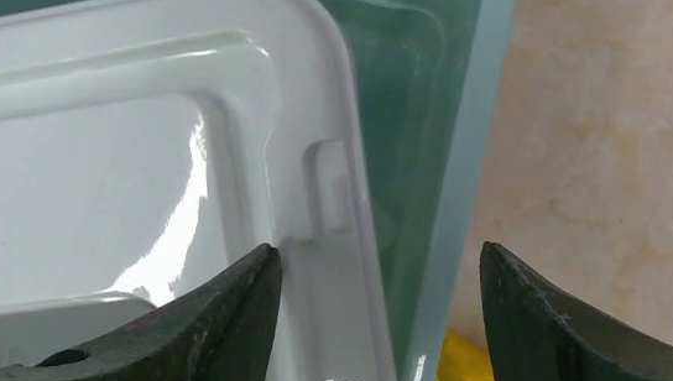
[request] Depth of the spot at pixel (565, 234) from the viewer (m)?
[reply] 0.310 m.
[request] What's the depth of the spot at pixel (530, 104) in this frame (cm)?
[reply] 31.2 cm.
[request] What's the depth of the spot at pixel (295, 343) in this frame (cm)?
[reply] 15.9 cm.
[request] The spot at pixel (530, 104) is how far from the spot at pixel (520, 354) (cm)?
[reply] 24.1 cm.
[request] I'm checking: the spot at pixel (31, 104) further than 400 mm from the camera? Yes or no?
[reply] No.
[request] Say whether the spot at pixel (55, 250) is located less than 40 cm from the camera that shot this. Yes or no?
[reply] Yes.
